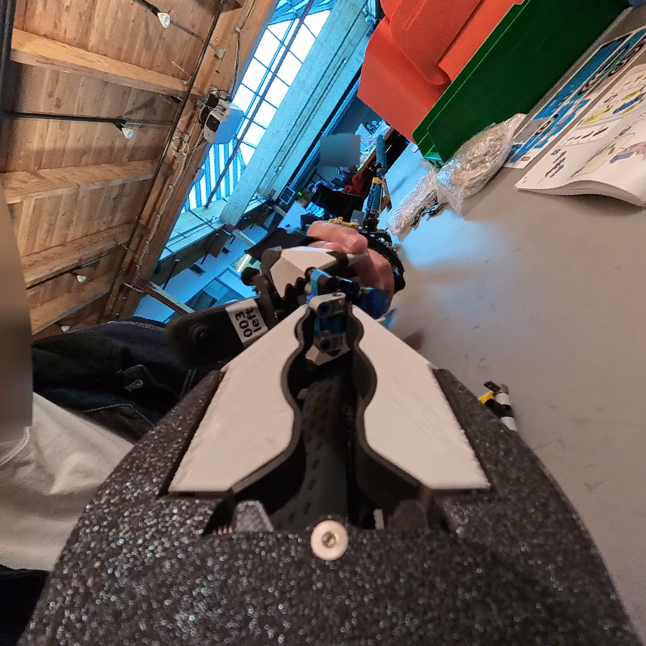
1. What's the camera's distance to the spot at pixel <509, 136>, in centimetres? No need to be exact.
38 centimetres
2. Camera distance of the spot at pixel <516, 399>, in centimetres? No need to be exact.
18 centimetres
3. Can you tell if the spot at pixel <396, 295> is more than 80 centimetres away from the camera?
No
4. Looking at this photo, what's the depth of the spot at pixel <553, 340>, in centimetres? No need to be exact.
18 centimetres
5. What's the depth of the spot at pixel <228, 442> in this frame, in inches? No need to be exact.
3 inches
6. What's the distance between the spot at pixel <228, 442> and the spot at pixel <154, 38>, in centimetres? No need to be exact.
523 centimetres
